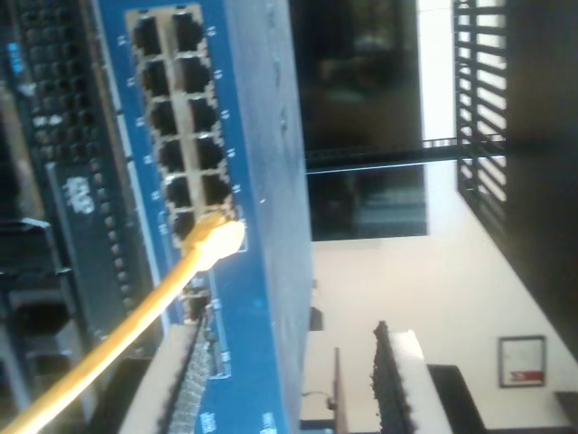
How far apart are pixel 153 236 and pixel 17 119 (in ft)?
0.205

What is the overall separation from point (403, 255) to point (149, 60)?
11.351ft

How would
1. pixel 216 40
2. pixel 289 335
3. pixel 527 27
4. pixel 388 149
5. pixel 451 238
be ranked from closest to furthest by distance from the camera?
pixel 216 40, pixel 289 335, pixel 527 27, pixel 388 149, pixel 451 238

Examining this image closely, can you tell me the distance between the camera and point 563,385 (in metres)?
4.653

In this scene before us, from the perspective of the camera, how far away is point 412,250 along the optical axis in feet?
12.598

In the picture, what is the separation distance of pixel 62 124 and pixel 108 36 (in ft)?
0.112

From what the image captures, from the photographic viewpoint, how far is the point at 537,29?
33.4 centimetres

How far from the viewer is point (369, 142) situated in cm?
92.8

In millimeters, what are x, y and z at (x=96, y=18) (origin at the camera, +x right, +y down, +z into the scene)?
(-67, -66, 187)

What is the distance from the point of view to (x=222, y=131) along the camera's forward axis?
0.202 m

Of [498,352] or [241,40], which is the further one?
[498,352]

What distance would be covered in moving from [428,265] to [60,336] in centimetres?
413.6

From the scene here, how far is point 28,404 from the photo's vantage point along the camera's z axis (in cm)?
23.2

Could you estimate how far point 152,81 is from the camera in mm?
197

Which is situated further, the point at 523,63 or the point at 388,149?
the point at 388,149

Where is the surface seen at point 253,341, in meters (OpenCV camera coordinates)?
(-0.018, 0.053, 0.229)

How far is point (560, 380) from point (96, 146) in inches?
203.73

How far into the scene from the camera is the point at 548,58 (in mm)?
321

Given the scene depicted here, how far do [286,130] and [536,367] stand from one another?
16.005 ft

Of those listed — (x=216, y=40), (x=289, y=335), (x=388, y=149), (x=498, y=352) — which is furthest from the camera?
(x=498, y=352)

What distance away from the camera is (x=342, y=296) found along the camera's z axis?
3056 millimetres

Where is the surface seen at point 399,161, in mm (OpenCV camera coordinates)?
(175, -90, 929)
